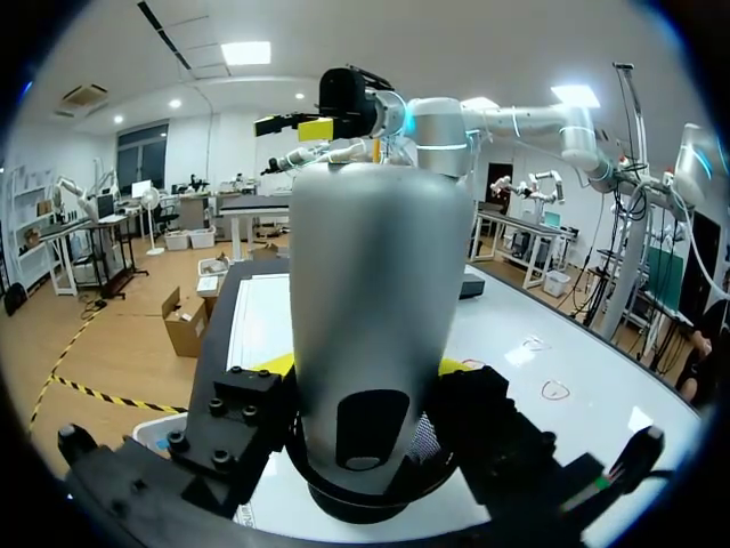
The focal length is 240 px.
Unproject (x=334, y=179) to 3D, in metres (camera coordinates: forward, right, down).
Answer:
(0.056, -0.007, -0.021)

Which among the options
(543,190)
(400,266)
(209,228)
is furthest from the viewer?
(543,190)

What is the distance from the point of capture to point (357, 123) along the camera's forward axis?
0.968ft

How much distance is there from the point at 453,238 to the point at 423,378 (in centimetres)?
4.9

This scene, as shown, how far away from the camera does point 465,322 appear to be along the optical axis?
0.358 meters

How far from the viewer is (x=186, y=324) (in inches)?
40.46

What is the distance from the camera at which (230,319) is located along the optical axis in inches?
12.34

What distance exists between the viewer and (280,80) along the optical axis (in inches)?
104.14

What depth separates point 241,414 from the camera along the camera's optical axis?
57mm

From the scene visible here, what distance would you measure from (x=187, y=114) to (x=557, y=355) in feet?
19.435

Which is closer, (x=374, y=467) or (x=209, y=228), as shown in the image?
(x=374, y=467)

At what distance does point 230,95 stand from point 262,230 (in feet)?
8.463

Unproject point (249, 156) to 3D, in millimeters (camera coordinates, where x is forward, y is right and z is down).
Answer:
(4085, -2312, -2194)

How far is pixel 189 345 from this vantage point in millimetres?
1079

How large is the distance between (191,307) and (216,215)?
2.880 metres

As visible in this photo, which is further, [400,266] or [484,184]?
[484,184]

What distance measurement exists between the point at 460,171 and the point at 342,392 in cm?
44.2

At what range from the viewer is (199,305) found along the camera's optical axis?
3.874 ft

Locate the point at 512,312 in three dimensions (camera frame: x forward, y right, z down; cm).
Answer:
(39.5, 28.4, 8.8)

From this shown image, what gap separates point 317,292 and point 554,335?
0.444 m

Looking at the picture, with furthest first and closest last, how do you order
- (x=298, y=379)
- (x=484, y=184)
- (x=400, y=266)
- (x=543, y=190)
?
(x=484, y=184) > (x=543, y=190) > (x=298, y=379) > (x=400, y=266)

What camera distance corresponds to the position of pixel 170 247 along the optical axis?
8.942 ft
